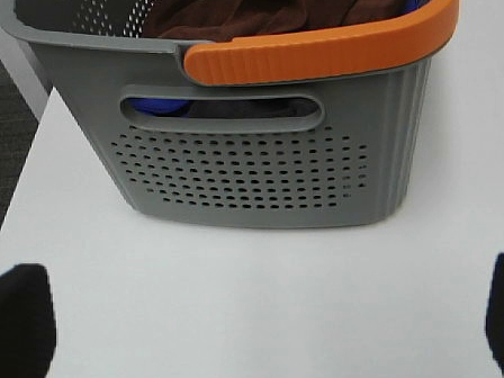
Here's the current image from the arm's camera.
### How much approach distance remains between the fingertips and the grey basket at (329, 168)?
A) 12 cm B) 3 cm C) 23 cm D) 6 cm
C)

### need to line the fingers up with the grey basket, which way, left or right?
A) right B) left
A)

